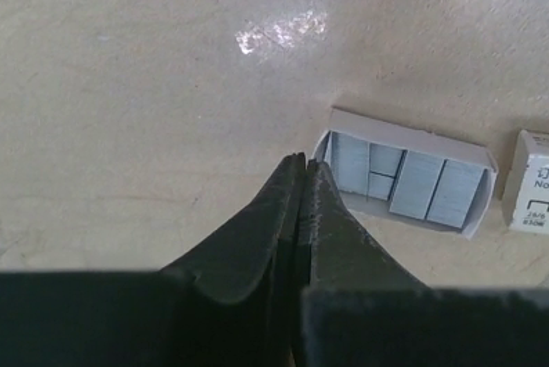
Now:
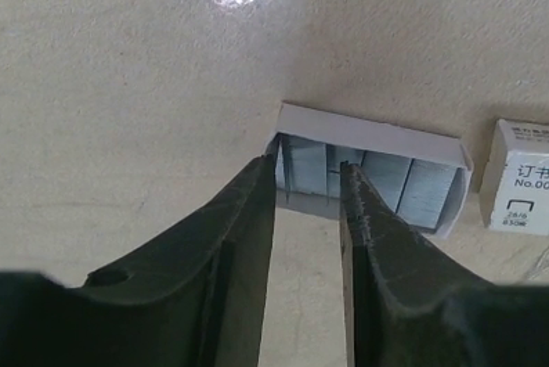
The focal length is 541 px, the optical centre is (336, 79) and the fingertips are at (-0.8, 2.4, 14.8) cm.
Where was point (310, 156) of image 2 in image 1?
[354, 158]
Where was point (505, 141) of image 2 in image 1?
[526, 147]
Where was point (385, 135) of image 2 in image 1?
[421, 139]
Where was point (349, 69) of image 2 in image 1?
[393, 80]
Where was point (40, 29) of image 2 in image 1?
[130, 35]
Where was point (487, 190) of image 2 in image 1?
[509, 195]
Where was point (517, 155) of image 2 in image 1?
[538, 158]
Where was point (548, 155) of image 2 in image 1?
out of view
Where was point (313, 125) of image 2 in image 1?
[358, 129]
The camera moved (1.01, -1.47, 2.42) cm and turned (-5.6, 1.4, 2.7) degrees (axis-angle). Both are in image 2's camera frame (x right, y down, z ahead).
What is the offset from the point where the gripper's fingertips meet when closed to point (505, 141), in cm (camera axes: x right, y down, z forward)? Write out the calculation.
In image 1: (526, 147)
Lens distortion: small
Without the rotation = (526, 147) rotated by (5.6, -1.4, -2.7) degrees = (512, 85)
Parallax in y = 85 − 141 = -56 px
Pixels from centre = 85 − 79 = 6 px
Depth = (focal length × move down − pixels from centre × move ahead) / parallax = (541 × (-1.47) − 6 × 2.42) / (-56) = (-795.27 − 14.52) / (-56) = -809.79 / (-56) = 14.5 cm
Right of the camera = (x − centre x) × depth / focal length = (505 − 336) × 14.5 / 541 = 4.5 cm
Down from the camera = (y − centre y) × depth / focal length = (141 − 79) × 14.5 / 541 = 1.7 cm
From the fingertips = (right, down, depth) − fingertips = (4.5, 1.7, 14.5) − (-0.8, 2.4, 14.8) = (5.3, -0.7, -0.3) cm
Between the fingers? no
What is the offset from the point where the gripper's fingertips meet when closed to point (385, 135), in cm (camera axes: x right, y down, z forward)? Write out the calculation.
In image 1: (421, 139)
Lens distortion: small
Without the rotation = (421, 139) rotated by (5.6, -1.4, -2.7) degrees = (409, 82)
Parallax in y = 82 − 135 = -53 px
Pixels from centre = 82 − 79 = 3 px
Depth = (focal length × move down − pixels from centre × move ahead) / parallax = (541 × (-1.47) − 3 × 2.42) / (-53) = (-795.27 − 7.26) / (-53) = -802.53 / (-53) = 15.1 cm
Right of the camera = (x − centre x) × depth / focal length = (385 − 336) × 15.1 / 541 = 1.4 cm
Down from the camera = (y − centre y) × depth / focal length = (135 − 79) × 15.1 / 541 = 1.6 cm
From the fingertips = (right, down, depth) − fingertips = (1.4, 1.6, 15.1) − (-0.8, 2.4, 14.8) = (2.2, -0.8, 0.3) cm
Between the fingers? maybe
